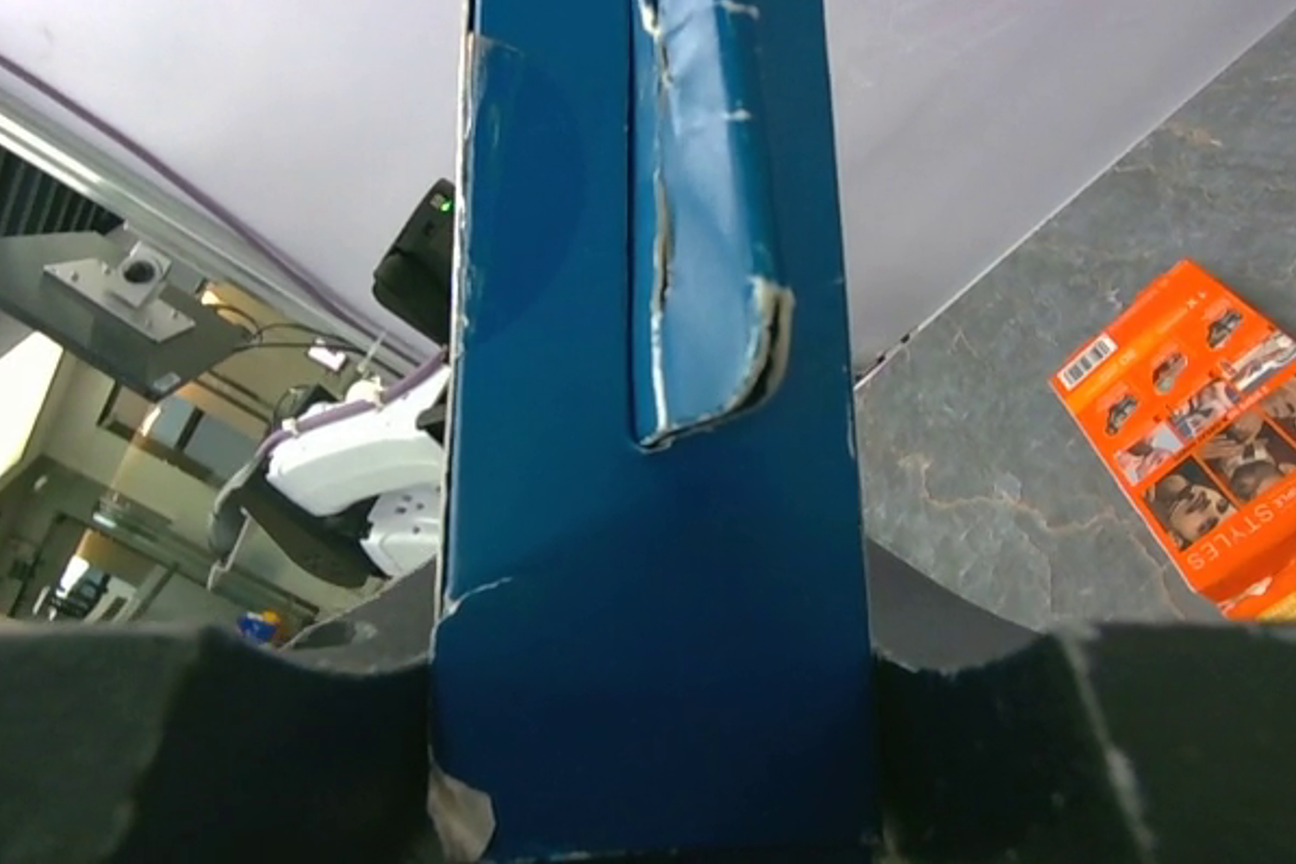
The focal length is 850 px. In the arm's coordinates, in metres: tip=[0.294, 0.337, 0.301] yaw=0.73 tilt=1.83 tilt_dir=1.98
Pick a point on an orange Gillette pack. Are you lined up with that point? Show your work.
Orange Gillette pack: pixel (1240, 446)
Where the gripper would land if it went straight down: below the image
Gap right in the image ≈ 0.071 m
Gap up in the image ≈ 0.184 m
Image right, in the arm's axes = (cos(yaw), sin(yaw)) = (cos(0.73), sin(0.73)) = (0.745, 0.667)
Image up, in the arm's axes = (-sin(yaw), cos(yaw)) = (-0.667, 0.745)
Move = gap right × image right + gap up × image up = 0.071 × (0.745, 0.667) + 0.184 × (-0.667, 0.745) = (-0.070, 0.184) m
Target = tip + move = (0.294, 0.337) + (-0.070, 0.184) = (0.224, 0.521) m
Distance to move = √((-0.070)² + 0.184²) = 0.197 m
Lined up (within 0.02 m)? 0.197 ≥ 0.02, so no
